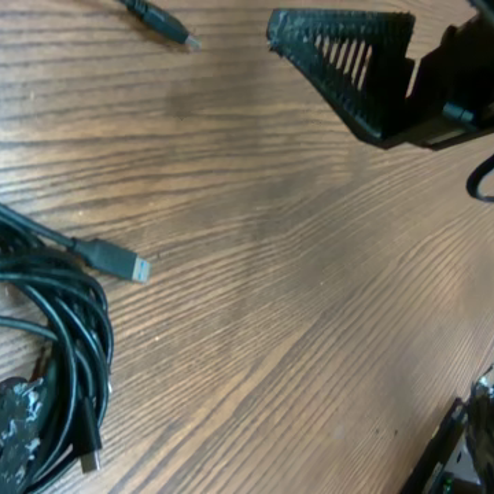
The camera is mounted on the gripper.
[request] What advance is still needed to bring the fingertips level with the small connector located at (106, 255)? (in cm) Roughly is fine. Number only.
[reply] 12
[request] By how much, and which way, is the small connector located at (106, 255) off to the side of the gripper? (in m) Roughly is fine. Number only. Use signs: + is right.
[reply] -0.07
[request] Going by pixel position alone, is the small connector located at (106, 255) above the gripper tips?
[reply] yes
